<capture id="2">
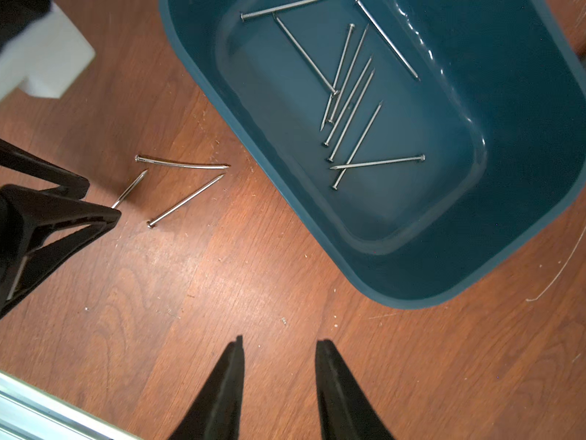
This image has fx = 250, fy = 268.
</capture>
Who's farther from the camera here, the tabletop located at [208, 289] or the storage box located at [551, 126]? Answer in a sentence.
The tabletop is the more distant one.
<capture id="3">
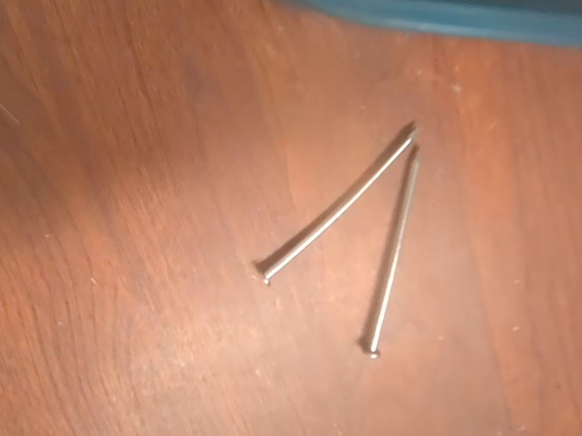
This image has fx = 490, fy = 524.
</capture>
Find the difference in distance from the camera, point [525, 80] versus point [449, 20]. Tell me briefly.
Estimated 8.4 centimeters.
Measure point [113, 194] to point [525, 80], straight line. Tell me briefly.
Around 15.0 centimeters, point to point.
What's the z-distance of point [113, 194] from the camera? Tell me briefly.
Around 16.1 centimeters.
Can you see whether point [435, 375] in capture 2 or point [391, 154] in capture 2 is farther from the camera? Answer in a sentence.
Point [435, 375] in capture 2 is farther.
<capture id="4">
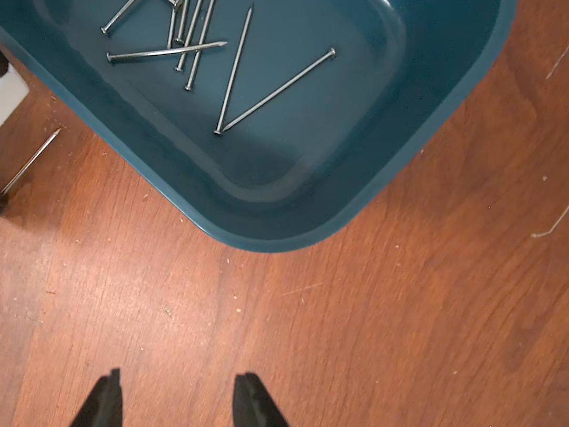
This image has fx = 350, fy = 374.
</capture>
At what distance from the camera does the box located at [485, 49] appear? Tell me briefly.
Somewhere near 15.7 centimeters.
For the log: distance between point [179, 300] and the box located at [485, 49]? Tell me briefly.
Approximately 18.7 centimeters.
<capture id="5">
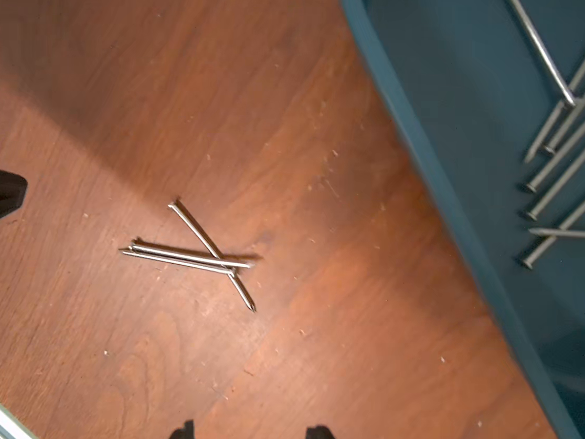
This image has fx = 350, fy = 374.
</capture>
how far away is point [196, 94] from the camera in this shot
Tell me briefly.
About 21.9 centimeters from the camera.
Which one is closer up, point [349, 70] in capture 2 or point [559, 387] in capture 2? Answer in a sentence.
Point [349, 70] in capture 2 is closer.
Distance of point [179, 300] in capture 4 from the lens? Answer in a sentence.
The depth is 21.8 centimeters.
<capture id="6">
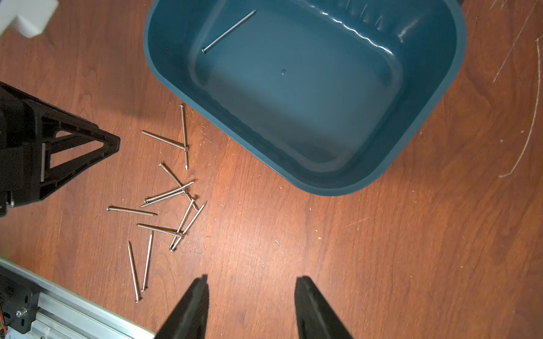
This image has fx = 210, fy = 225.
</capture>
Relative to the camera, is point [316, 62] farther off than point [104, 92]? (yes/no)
No.
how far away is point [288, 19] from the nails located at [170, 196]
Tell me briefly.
About 23.0 centimeters, straight-line.
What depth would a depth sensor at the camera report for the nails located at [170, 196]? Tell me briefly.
25.2 centimeters, roughly.
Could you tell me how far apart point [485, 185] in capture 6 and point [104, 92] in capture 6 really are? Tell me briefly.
roughly 43.5 centimeters
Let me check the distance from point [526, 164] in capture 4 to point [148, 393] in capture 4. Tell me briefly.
25.3 centimeters
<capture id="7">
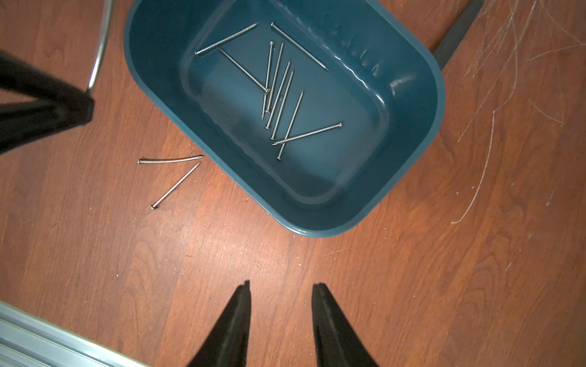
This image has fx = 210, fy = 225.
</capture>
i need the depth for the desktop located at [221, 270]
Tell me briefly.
23.2 centimeters, roughly.
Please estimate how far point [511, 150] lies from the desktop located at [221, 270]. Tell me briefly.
roughly 32.6 centimeters
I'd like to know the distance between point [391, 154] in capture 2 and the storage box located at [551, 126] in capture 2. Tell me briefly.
~8.9 centimeters
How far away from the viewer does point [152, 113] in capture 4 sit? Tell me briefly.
Roughly 19.8 centimeters from the viewpoint.
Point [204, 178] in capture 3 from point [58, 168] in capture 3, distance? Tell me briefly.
About 4.9 centimeters apart.
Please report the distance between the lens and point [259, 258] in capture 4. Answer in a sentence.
I'd say 22.1 centimeters.
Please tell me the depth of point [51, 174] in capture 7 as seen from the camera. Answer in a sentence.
The camera is 23.4 centimeters from point [51, 174] in capture 7.
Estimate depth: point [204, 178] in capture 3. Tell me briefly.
Close to 16.7 centimeters.
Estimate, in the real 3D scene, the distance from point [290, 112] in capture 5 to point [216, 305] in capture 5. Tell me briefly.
Around 12.1 centimeters, point to point.
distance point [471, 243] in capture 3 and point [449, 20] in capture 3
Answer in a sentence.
That's roughly 11.3 centimeters.
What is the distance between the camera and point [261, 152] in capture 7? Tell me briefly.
Roughly 21.7 centimeters from the viewpoint.
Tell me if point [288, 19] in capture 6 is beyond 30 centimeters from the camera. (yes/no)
No.
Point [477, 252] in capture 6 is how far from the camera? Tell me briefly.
Approximately 20.9 centimeters.
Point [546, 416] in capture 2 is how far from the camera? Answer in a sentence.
I'd estimate 23.6 centimeters.
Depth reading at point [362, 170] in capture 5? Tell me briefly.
Close to 22.1 centimeters.
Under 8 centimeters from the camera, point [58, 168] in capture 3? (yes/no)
No.
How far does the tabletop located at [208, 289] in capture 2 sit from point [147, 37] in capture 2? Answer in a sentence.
The distance is about 18.7 centimeters.
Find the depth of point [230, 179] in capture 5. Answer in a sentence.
That's 22.0 centimeters.
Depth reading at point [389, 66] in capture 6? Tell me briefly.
Close to 21.4 centimeters.
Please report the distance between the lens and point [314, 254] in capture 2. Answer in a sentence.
That's 20.6 centimeters.
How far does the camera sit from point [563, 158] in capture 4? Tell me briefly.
Roughly 23.4 centimeters.
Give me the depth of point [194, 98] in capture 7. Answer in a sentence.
That's 21.7 centimeters.
